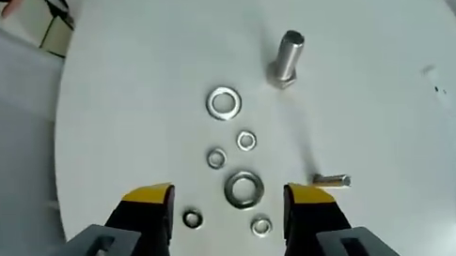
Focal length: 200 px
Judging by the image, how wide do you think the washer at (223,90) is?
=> about 3.5 centimetres
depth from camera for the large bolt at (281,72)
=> about 19.0 centimetres
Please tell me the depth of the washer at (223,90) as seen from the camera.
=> about 21.1 centimetres
